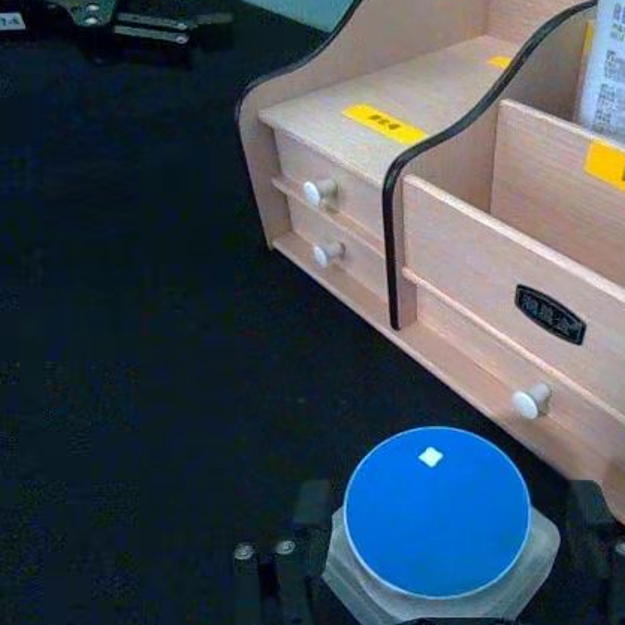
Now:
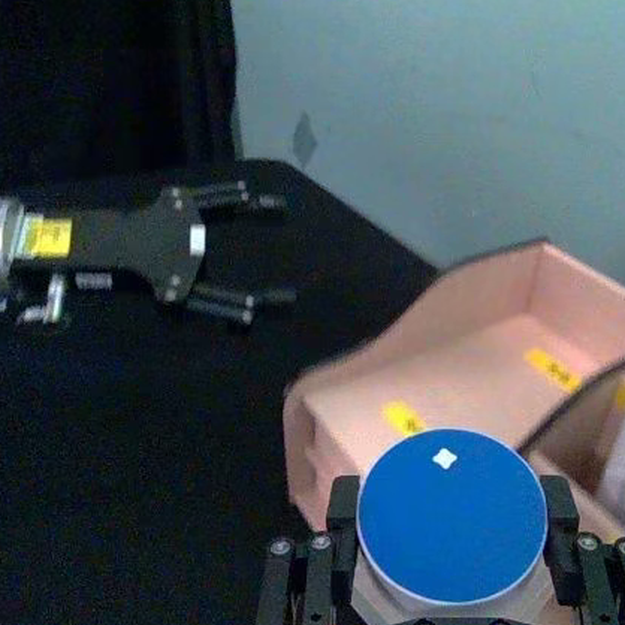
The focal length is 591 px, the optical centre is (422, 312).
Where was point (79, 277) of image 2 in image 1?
out of view
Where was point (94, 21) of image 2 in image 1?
out of view
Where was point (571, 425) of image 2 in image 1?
[543, 72]
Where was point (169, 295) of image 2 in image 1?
[90, 20]
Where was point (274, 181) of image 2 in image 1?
[204, 4]
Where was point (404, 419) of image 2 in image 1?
[371, 115]
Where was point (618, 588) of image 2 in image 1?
on the gripper
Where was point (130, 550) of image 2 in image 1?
[117, 305]
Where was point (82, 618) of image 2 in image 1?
[81, 358]
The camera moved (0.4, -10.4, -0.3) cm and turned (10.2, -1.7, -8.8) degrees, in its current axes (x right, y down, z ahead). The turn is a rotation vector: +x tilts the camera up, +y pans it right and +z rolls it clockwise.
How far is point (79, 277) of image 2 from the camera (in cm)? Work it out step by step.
Match in image 1: out of view, so can't triangulate
Estimated depth ≈ 32.5 cm
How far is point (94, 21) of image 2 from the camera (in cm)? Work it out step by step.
Match in image 1: out of view, so can't triangulate
Estimated depth ≈ 76.4 cm
